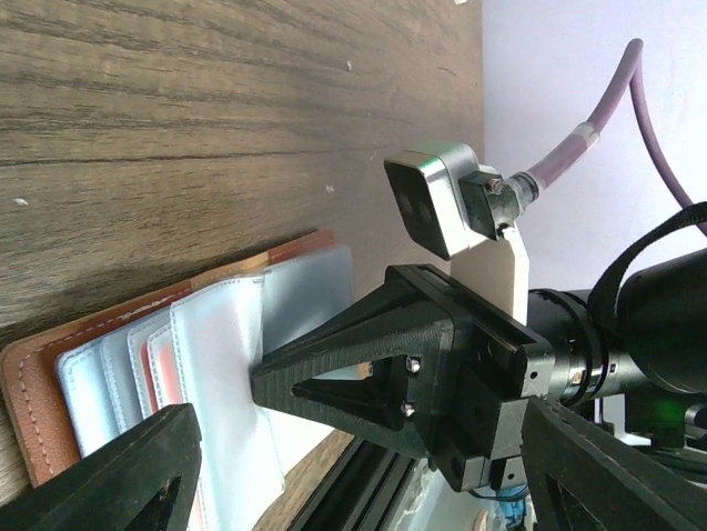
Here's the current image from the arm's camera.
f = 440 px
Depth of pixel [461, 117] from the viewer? The depth is 511 mm.
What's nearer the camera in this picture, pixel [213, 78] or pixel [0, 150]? The closer one is pixel [0, 150].
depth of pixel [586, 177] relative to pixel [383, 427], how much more That's about 461 mm.
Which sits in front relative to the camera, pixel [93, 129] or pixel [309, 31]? It looks like pixel [93, 129] is nearer.
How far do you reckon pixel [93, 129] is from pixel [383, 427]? Best guess: 146 mm.
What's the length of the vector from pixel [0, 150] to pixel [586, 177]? That's roughly 696 mm.
